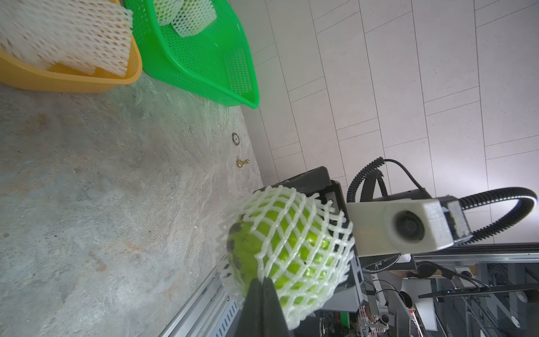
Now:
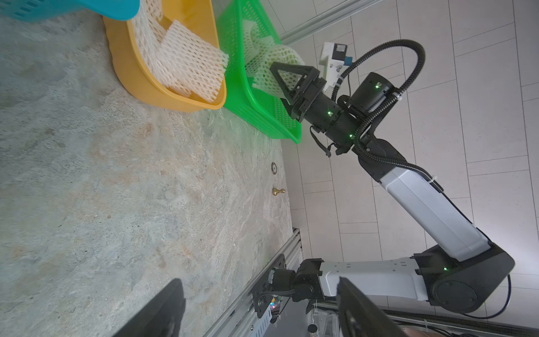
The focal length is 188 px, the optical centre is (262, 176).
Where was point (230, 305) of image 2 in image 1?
[201, 284]
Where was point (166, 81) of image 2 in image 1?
[47, 56]
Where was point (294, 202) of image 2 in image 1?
[266, 170]
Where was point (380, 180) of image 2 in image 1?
moved
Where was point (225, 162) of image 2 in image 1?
[169, 143]
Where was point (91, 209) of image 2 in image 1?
out of view
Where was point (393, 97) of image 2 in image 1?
moved
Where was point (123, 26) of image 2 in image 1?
out of view
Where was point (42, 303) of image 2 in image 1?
out of view
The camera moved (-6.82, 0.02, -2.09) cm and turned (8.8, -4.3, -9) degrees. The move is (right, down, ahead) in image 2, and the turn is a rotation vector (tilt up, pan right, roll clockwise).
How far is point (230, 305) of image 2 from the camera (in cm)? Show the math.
Same point in image 1: (201, 284)
Lens distortion: small, but non-square pixels can throw off triangulation
Depth by eye ≈ 37.5 cm
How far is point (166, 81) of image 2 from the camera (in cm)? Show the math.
Same point in image 1: (47, 56)
Lens distortion: small, but non-square pixels can throw off triangulation
Depth by eye ≈ 26.5 cm
